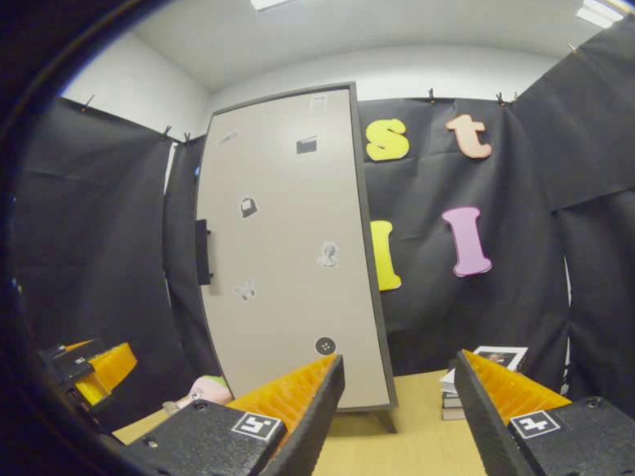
Input: Which is nearer to the camera, would you say: the spot at pixel [530, 350] or the spot at pixel [274, 117]? Tell me briefly.
Output: The spot at pixel [274, 117], I think.
Input: Which is nearer to the camera, would you say: the spot at pixel [375, 65] or the spot at pixel [358, 273]? Tell me briefly.
Output: The spot at pixel [358, 273], I think.
Input: I want to know how far the spot at pixel [524, 132] is from the camera. Measure in inches. Tell me briefly.
Output: 31.0 inches.
